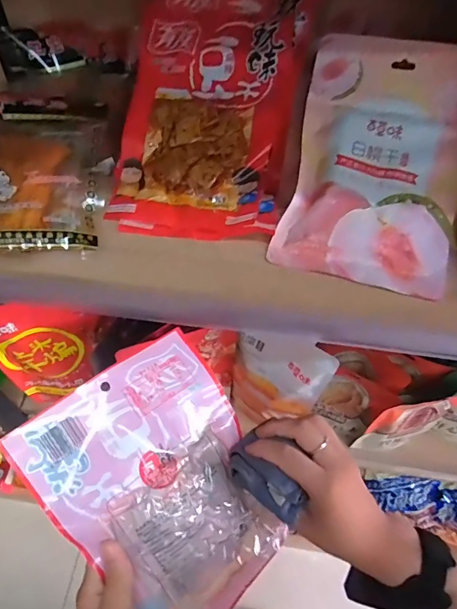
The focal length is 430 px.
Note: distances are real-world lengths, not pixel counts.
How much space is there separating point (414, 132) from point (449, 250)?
124 mm

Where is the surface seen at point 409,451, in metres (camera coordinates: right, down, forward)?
(0.276, 0.227, 0.639)

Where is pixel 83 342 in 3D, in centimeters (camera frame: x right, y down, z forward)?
(-20.0, 5.4, 57.7)

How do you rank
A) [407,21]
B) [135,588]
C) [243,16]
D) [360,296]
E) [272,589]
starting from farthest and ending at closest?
[272,589] > [407,21] > [243,16] > [360,296] > [135,588]

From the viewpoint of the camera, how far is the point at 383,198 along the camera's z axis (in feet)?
1.444

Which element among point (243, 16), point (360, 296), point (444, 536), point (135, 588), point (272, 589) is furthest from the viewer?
point (272, 589)

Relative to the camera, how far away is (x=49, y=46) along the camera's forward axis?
564 mm

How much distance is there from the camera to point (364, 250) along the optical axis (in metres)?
0.428

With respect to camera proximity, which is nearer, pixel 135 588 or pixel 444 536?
pixel 135 588

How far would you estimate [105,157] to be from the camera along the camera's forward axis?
48.5 centimetres

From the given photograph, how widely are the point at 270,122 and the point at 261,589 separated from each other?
113.6 centimetres

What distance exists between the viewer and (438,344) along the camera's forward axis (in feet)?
1.300

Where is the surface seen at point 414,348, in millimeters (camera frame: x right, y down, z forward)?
(172, 42, 400)

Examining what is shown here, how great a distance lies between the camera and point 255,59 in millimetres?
490

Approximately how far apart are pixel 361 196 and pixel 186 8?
28.7cm

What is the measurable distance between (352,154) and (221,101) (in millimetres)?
154

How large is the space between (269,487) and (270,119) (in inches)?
14.85

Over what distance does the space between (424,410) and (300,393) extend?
0.168 metres

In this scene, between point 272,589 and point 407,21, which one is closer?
point 407,21

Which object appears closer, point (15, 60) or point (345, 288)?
point (345, 288)

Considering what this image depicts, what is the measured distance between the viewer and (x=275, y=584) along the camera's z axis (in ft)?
3.540

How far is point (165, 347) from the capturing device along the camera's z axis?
35.8 centimetres

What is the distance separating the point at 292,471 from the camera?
12.96 inches
